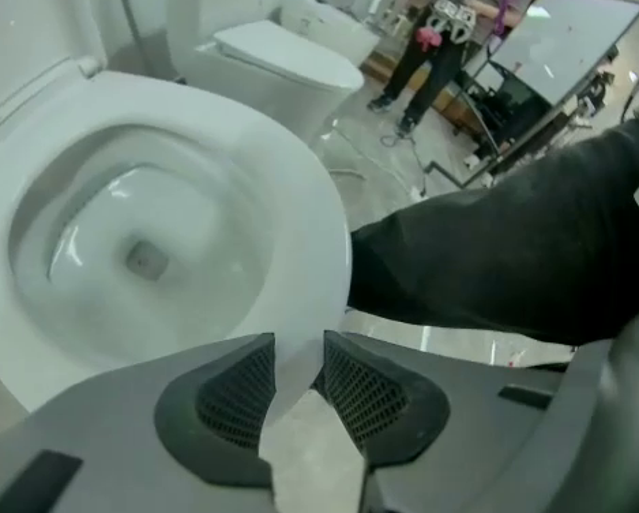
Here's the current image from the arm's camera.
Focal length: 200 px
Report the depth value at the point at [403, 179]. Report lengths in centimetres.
118.8
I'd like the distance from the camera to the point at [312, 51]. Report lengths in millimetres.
522
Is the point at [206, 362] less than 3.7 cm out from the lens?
No
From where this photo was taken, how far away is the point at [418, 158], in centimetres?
130.9
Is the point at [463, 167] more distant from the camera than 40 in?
Yes
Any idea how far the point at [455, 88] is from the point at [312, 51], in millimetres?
2134
